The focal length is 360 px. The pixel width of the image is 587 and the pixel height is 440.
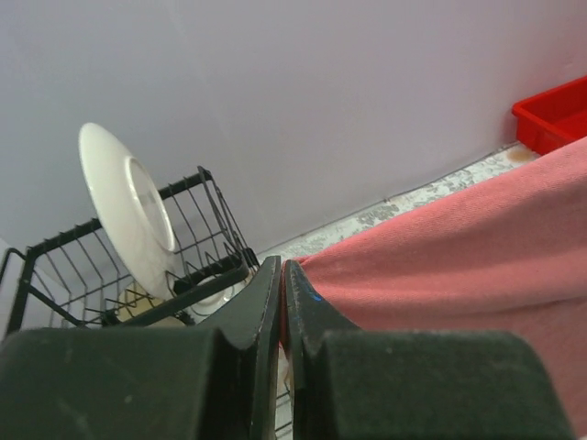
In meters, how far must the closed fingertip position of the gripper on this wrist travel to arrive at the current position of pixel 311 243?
0.544

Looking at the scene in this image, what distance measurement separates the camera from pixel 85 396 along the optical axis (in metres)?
0.030

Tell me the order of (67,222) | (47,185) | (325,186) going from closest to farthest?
1. (47,185)
2. (67,222)
3. (325,186)

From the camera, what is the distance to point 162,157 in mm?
550

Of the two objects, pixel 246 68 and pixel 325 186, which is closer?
pixel 246 68

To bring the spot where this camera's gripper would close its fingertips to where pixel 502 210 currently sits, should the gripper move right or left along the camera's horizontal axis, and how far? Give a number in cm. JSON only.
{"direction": "right", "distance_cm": 9.0}

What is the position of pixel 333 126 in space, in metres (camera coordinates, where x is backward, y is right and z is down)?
(-0.602, 0.079, -0.161)

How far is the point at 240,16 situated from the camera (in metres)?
0.465

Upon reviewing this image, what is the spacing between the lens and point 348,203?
71.3 cm

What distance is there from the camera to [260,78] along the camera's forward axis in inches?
20.52

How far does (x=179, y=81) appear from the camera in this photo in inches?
19.37

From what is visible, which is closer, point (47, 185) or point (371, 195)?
point (47, 185)

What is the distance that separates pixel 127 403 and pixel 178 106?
53.5cm

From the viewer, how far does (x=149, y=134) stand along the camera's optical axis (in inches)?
20.60

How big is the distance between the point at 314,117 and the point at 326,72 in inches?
2.80

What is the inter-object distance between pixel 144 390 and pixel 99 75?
20.81 inches

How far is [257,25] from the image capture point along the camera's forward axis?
47.7cm

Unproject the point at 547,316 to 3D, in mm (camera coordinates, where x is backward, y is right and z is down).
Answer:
(-162, 119, 43)

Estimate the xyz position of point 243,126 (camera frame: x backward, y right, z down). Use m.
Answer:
(-0.559, -0.066, -0.150)

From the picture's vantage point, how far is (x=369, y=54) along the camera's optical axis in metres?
0.543

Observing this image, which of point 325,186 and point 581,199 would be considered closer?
point 581,199

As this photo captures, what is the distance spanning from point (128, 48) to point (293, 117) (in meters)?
0.250

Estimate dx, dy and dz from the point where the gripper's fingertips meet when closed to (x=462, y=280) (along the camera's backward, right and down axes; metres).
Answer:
(0.000, 0.075, 0.006)

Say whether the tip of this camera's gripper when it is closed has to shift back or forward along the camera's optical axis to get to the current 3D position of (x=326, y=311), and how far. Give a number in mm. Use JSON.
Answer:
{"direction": "back", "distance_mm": 59}

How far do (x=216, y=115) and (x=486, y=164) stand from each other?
533 mm

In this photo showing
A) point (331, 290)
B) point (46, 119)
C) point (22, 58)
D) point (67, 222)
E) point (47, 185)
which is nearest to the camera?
point (331, 290)

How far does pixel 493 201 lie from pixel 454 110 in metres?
0.584
